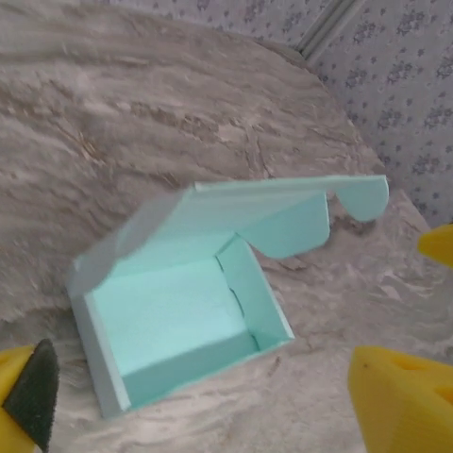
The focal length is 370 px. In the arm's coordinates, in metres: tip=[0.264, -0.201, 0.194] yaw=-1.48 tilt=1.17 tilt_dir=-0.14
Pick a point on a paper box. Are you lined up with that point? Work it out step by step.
Paper box: pixel (170, 316)
Where the gripper would land, going straight down: (55, 449)
Error right in the image: about 0.069 m
Error up in the image: about 0.099 m
Image right, in the arm's axes = (cos(yaw), sin(yaw)) = (cos(-1.48), sin(-1.48)) = (0.091, -0.996)
Image up, in the arm's axes = (-sin(yaw), cos(yaw)) = (0.996, 0.091)
Move = error right * image right + error up * image up = 0.069 * (0.091, -0.996) + 0.099 * (0.996, 0.091) = (0.105, -0.060) m
Target = tip + move = (0.264, -0.201) + (0.105, -0.060) = (0.369, -0.261) m
Distance to move = sqrt(0.105^2 + (-0.060)^2) = 0.121 m
Lined up (within 0.02 m)? 0.121 >= 0.02, so no
